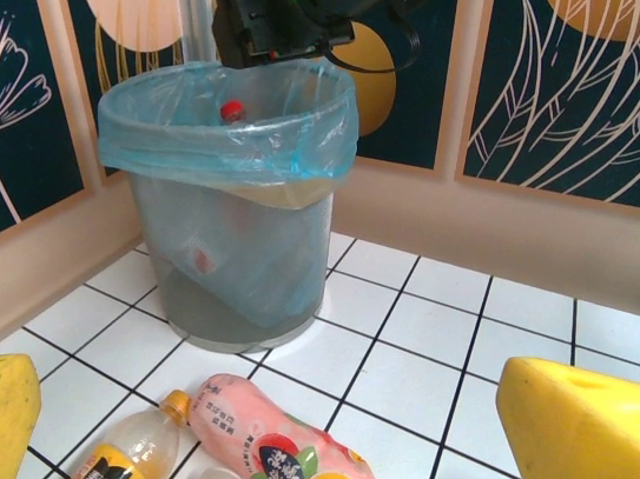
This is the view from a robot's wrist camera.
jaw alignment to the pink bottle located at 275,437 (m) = right 0.01, then down 0.27
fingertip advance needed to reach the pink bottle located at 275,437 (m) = 0.19
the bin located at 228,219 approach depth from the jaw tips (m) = 0.33
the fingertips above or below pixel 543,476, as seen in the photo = above
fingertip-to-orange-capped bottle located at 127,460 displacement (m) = left 0.11, then down 0.27, then forward 0.17
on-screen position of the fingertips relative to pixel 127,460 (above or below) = above
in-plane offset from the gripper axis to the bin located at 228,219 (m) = left 0.03, then down 0.13
